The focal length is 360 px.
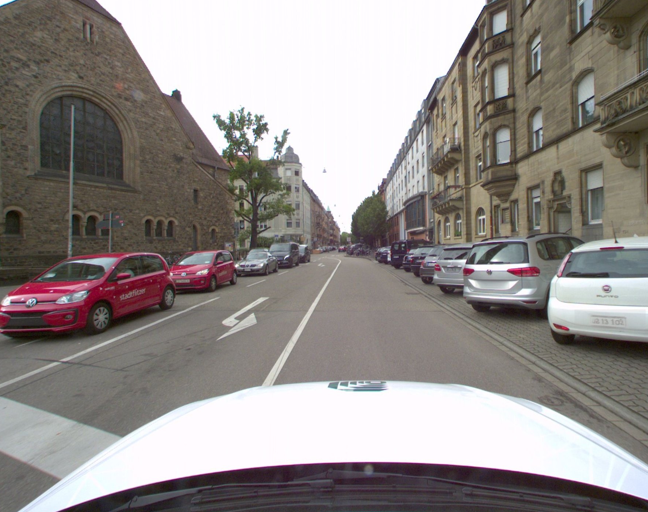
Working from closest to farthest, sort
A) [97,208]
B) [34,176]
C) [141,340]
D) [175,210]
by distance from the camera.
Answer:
[141,340] → [34,176] → [97,208] → [175,210]

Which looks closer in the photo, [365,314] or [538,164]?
[365,314]

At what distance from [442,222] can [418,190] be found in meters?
15.3

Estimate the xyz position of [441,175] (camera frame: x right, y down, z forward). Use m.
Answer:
(11.08, -7.40, 32.20)

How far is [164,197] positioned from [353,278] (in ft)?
69.7

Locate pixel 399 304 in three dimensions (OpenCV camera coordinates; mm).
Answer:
(2074, 1280, 9463)

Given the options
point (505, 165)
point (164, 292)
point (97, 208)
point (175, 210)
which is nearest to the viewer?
point (164, 292)

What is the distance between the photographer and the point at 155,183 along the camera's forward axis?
30577 millimetres

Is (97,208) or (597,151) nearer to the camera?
(597,151)

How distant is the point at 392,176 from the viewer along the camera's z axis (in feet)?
239

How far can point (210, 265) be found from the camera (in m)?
13.1

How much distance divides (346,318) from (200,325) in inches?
116

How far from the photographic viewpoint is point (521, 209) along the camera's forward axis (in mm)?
17911

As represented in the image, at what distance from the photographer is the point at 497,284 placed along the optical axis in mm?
6788

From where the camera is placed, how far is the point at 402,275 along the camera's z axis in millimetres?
17791

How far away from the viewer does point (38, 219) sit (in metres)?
23.6

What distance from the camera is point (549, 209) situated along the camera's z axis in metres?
15.3

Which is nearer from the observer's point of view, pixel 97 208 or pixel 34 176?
pixel 34 176

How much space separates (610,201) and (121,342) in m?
14.6

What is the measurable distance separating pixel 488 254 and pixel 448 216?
24.3 metres

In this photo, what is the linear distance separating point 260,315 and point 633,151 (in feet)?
39.3

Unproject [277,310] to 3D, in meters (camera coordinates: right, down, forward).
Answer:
(-1.09, 1.31, 8.88)

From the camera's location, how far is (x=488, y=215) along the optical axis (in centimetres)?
2220
